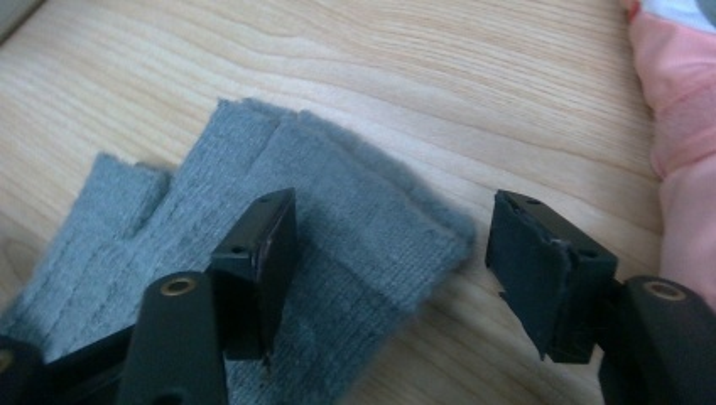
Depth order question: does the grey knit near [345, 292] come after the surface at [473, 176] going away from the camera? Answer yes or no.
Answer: No.
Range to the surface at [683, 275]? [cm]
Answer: 7.7
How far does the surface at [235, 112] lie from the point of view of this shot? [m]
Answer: 0.118
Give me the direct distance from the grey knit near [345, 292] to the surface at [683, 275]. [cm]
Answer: 7.3
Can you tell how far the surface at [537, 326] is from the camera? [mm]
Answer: 73
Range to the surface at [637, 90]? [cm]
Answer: 11.8
